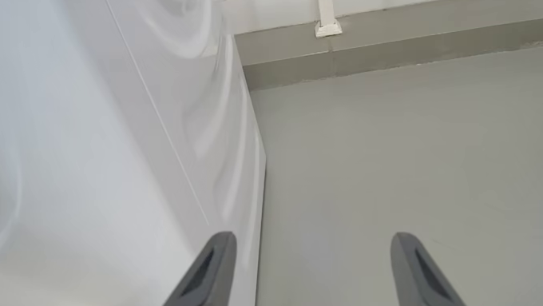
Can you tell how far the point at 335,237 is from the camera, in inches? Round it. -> The camera is 24 in from the point at 335,237.
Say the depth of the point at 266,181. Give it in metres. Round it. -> Maybe 0.77 m.
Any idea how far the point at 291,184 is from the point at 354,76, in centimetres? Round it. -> approx 45 cm
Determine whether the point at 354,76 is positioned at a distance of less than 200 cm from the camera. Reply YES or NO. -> YES.
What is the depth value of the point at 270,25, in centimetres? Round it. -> The depth is 122 cm.
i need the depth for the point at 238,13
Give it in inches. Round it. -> Estimated at 48 in.
